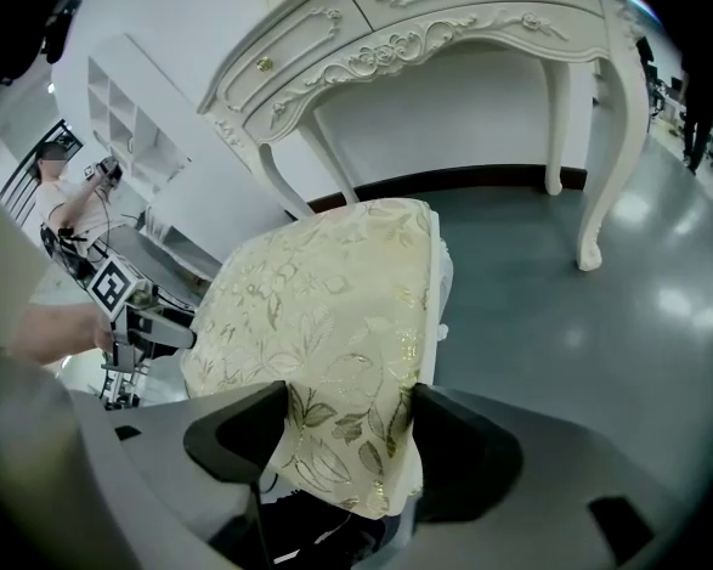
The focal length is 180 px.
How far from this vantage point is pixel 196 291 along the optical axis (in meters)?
1.450

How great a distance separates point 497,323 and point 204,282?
7.102ft

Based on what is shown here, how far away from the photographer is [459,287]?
0.528m

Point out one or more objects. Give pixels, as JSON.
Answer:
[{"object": "stool", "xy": [323, 329]}, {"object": "dressing table", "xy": [446, 38]}]

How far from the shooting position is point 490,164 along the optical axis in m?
0.617

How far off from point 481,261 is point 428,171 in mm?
503

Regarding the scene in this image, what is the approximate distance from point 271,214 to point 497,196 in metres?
1.311

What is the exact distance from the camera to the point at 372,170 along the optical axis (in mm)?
847

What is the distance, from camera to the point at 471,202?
0.682 metres

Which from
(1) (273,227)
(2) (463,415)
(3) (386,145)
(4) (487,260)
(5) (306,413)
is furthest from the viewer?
(1) (273,227)

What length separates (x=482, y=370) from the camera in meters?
0.382

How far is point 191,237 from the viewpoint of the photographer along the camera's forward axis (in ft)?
2.437

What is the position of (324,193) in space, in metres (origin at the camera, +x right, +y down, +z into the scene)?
(-0.190, -0.565, 1.060)

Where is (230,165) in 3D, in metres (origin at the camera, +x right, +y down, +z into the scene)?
(-0.753, -0.737, 0.865)

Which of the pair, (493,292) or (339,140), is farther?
(339,140)

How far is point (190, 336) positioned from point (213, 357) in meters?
0.105

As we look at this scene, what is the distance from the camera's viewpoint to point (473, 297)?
493mm

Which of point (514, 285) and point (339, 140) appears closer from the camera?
point (514, 285)
